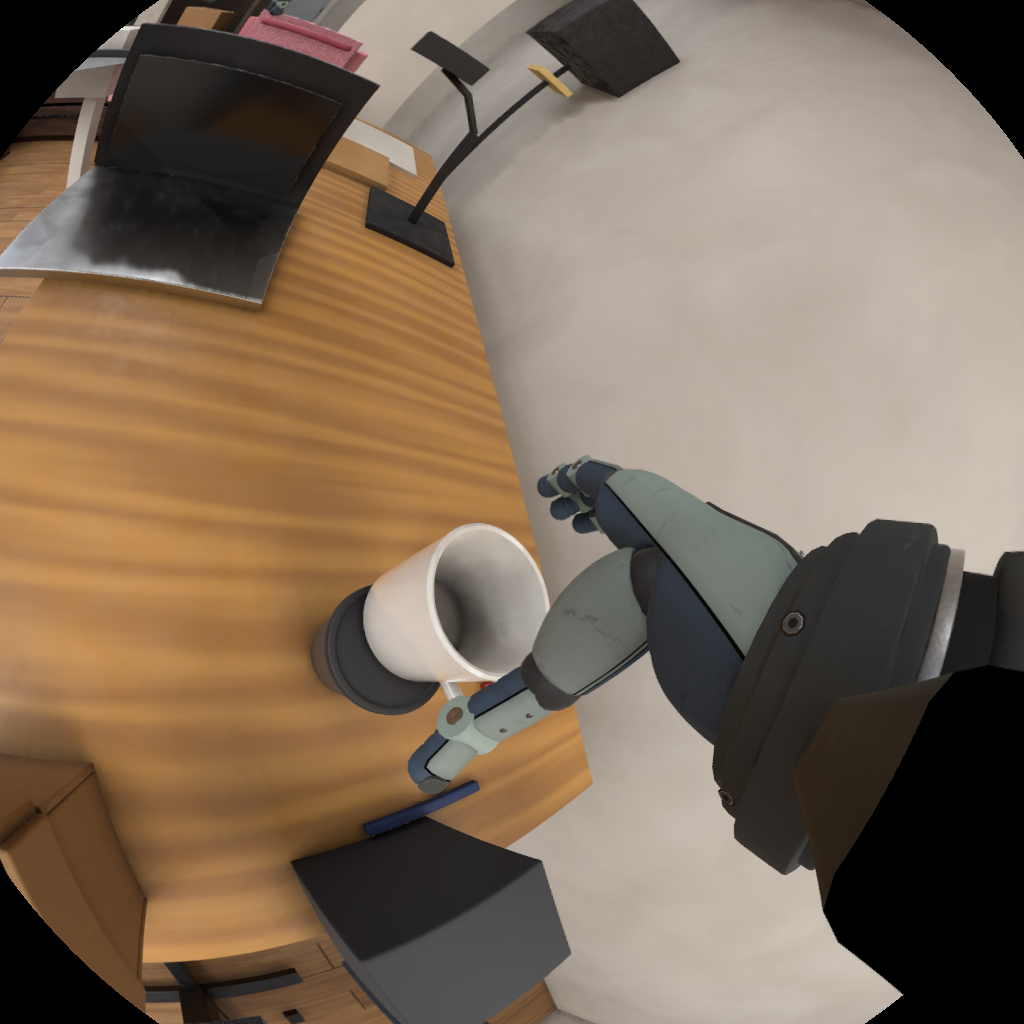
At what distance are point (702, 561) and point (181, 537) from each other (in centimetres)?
34.3

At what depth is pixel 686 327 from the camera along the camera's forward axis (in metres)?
0.69

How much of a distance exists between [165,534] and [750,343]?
0.92 m

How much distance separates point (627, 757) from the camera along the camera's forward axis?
71.3 cm

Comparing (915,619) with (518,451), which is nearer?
(915,619)

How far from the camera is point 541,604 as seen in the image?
23.2 cm

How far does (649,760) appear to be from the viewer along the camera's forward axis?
0.68 m

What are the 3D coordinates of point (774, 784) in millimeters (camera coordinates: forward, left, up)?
(29, -32, -34)

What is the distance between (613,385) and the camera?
0.82m

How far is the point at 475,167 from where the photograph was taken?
1.36m

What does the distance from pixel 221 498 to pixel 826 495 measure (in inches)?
33.02

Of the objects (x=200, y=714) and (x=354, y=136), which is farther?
(x=354, y=136)

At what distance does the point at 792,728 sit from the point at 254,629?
0.33 meters

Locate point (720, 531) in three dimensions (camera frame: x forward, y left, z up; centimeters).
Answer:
(6.7, -4.2, -0.4)

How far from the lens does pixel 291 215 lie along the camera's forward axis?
39.3 centimetres

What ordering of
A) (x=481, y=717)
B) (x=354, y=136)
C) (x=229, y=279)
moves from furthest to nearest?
(x=354, y=136)
(x=229, y=279)
(x=481, y=717)

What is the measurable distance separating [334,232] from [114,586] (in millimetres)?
624

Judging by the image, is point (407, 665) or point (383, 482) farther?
point (383, 482)

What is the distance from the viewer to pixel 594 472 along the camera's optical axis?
13.5 centimetres

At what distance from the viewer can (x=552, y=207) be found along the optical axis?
980 millimetres

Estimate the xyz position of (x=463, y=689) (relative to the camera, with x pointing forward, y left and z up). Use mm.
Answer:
(363, 51, -187)

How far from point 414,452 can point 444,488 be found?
58mm

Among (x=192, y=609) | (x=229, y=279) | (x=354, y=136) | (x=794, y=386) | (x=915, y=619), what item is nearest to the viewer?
(x=915, y=619)
